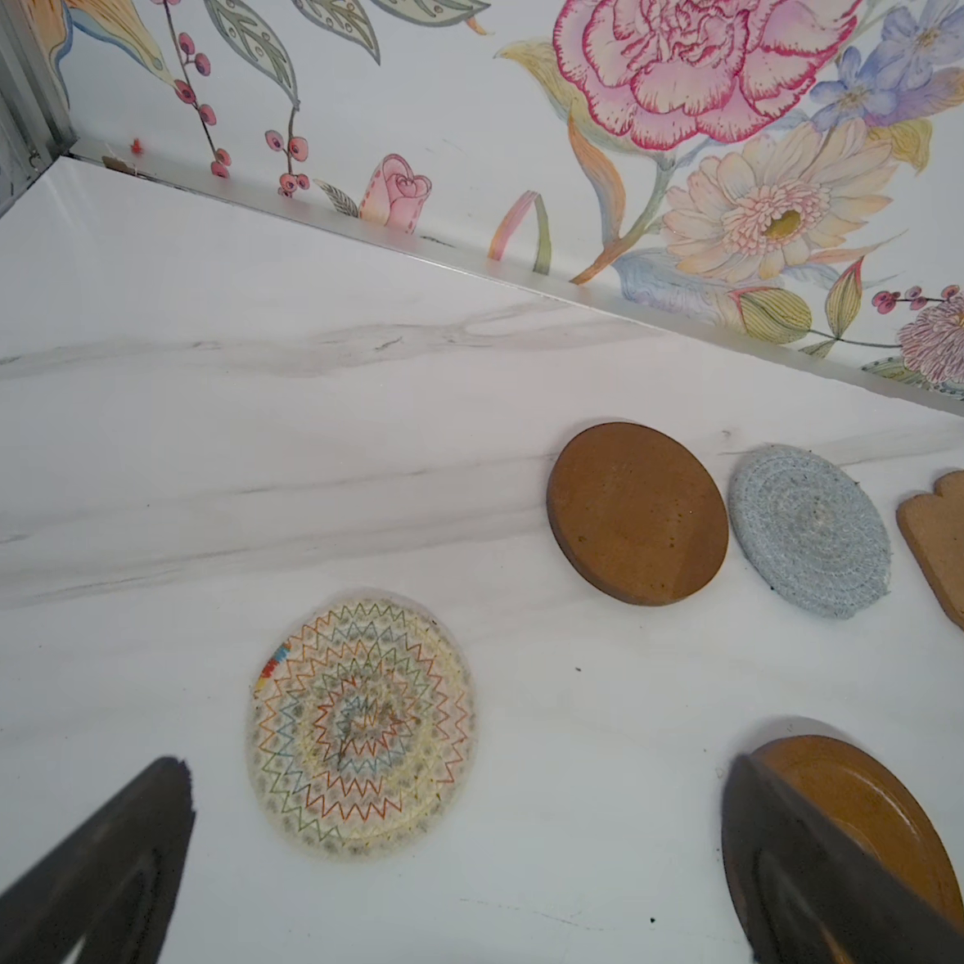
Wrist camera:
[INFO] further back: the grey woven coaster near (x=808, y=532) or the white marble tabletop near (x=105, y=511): The grey woven coaster
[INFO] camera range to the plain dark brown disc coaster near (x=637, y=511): 13 inches
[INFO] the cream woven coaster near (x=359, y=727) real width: 4 inches
